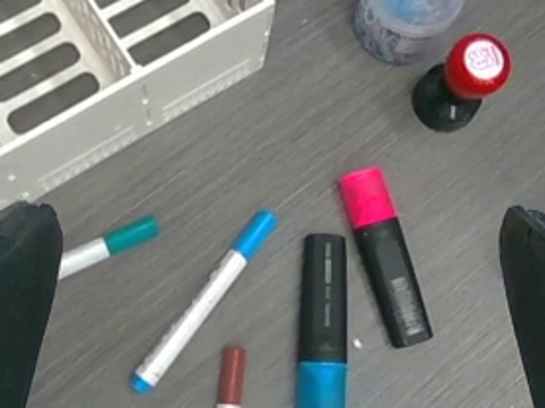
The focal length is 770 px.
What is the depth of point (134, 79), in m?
0.384
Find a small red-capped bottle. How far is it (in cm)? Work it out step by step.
Position in the image: (447, 93)
Edges: (444, 63), (481, 101)
Apparent span = √((481 - 444)² + (101 - 63)²) = 53 px
Real span ≈ 3.1 cm
Distance = focal length · real span / apparent span = 770 · 3.1 / 53 = 45.0 cm
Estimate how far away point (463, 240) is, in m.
0.473
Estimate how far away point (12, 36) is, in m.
0.475
